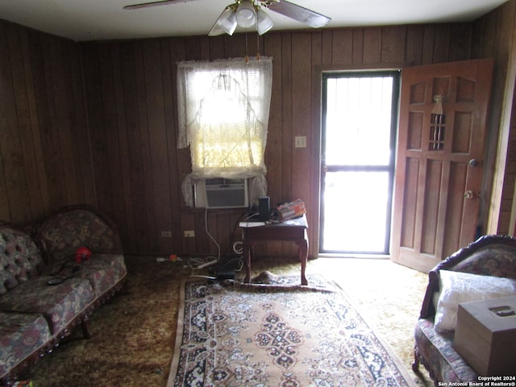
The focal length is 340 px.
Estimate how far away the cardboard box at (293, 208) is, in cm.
310.0
